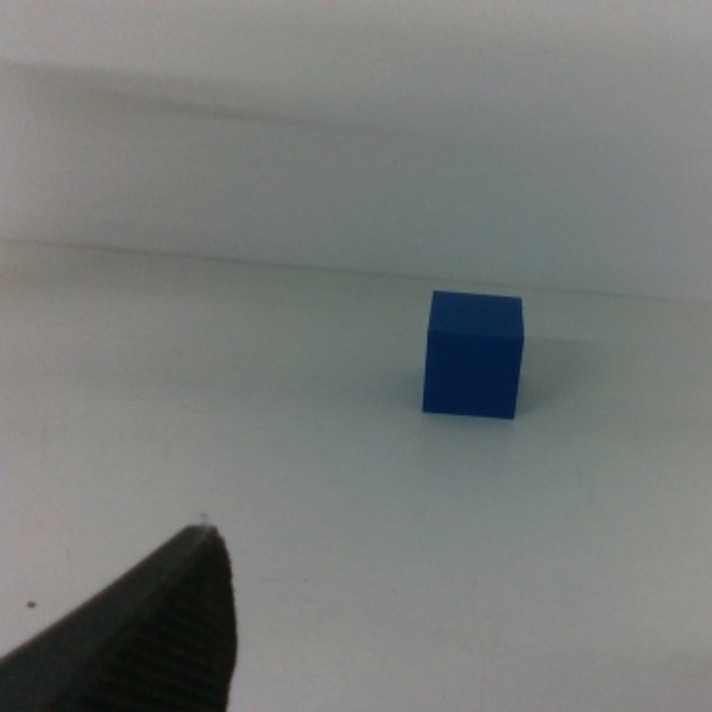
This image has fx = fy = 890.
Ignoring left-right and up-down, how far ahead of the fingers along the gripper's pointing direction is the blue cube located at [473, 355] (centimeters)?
33.9 centimeters
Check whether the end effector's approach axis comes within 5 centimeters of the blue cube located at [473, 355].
Nope
